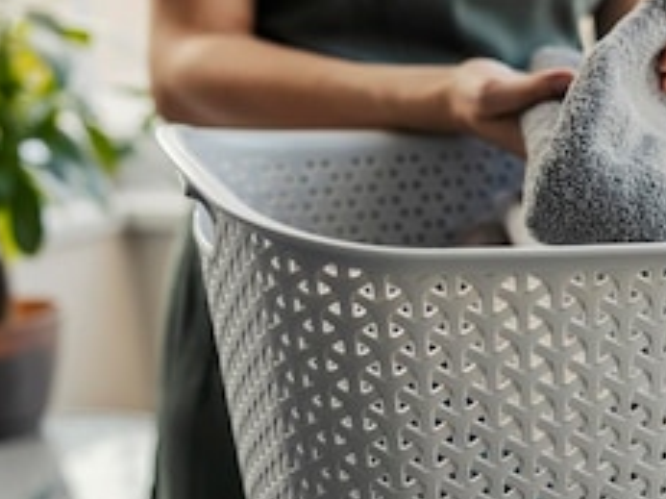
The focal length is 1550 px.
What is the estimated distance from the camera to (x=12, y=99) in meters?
1.57

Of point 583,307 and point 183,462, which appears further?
point 183,462

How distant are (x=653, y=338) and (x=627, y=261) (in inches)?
1.4

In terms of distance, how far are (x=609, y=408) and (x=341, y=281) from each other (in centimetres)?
11

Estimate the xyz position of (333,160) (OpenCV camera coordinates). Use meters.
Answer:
(0.00, -0.05, 0.86)

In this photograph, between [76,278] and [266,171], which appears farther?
[76,278]

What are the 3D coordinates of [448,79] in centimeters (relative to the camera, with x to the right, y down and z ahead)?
(6, -9, 82)

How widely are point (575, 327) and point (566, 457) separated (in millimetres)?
50

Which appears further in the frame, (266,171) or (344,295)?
(266,171)

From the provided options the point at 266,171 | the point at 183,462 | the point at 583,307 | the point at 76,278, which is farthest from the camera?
the point at 76,278

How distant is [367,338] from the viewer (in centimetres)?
56

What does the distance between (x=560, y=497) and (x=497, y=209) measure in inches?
14.0

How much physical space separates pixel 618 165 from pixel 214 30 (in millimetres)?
463

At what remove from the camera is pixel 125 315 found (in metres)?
2.10

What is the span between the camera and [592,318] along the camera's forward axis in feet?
1.80

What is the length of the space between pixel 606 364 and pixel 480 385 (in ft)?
0.15

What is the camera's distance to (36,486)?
1464 millimetres

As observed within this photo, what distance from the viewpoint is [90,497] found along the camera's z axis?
1421mm

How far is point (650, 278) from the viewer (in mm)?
547

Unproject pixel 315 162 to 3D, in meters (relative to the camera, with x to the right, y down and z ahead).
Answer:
(-0.01, -0.05, 0.86)

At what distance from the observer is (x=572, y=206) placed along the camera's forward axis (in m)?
0.60

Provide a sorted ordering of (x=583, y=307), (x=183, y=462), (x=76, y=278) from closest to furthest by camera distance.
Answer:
(x=583, y=307)
(x=183, y=462)
(x=76, y=278)

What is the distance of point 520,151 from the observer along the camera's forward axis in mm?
782
